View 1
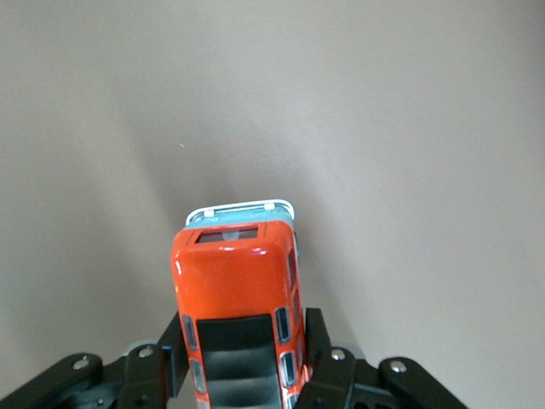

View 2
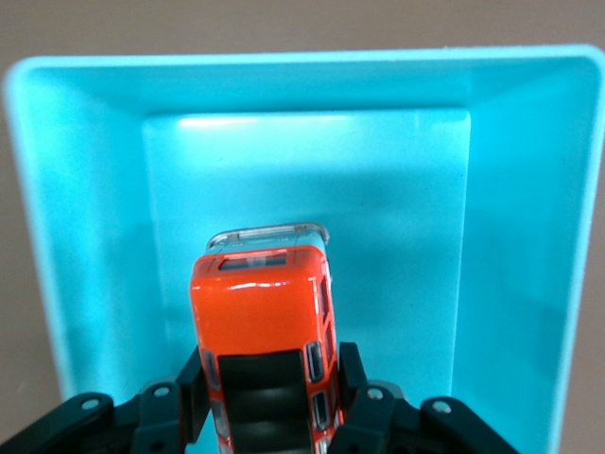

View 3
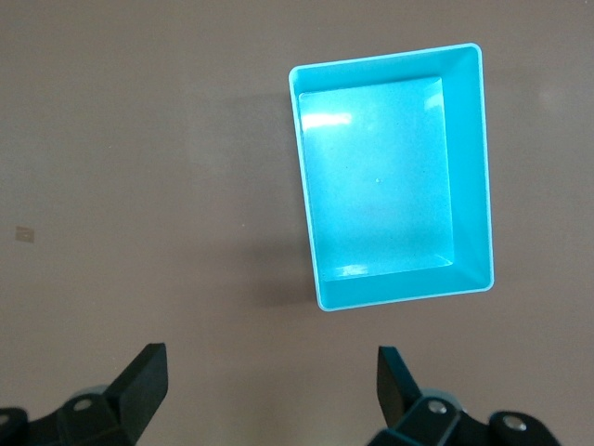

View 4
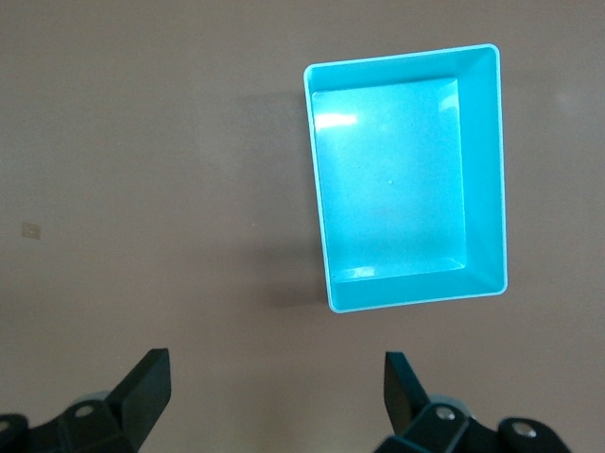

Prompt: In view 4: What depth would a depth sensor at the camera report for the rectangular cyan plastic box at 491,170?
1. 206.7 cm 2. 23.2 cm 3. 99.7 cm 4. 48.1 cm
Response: 4

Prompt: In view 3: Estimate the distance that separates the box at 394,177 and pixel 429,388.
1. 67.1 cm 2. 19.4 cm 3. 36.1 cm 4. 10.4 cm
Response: 3

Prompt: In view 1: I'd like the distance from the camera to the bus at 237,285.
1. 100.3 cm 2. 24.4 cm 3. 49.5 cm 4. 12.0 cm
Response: 4

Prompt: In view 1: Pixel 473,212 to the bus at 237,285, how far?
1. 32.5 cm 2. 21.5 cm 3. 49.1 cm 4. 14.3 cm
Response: 2

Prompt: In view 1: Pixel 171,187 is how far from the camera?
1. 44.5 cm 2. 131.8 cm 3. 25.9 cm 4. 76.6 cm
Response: 3

